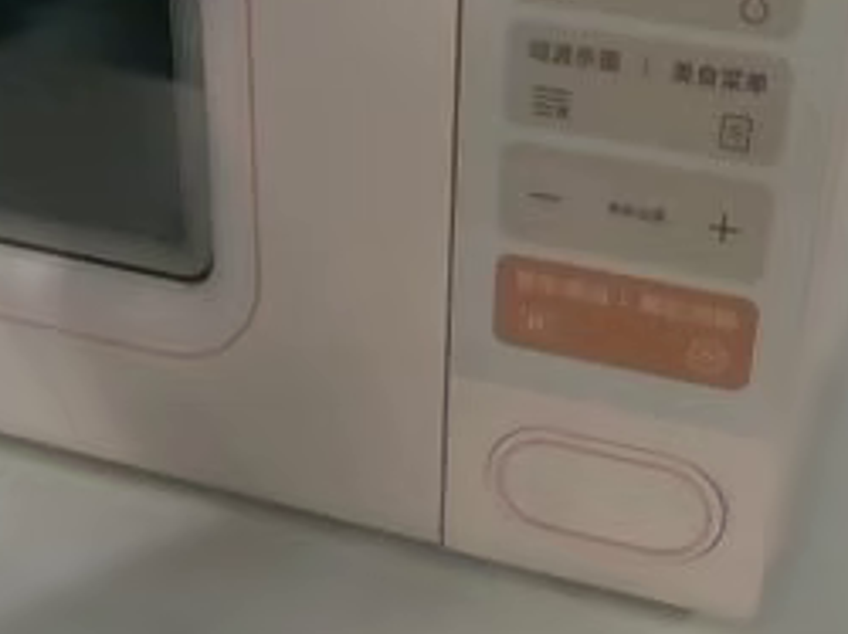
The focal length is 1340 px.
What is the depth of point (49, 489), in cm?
36.8
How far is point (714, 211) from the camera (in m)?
0.275
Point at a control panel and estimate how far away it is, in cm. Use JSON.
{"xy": [612, 496], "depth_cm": 31.4}
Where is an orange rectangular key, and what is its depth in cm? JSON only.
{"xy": [632, 327], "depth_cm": 29.2}
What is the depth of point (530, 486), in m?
0.319
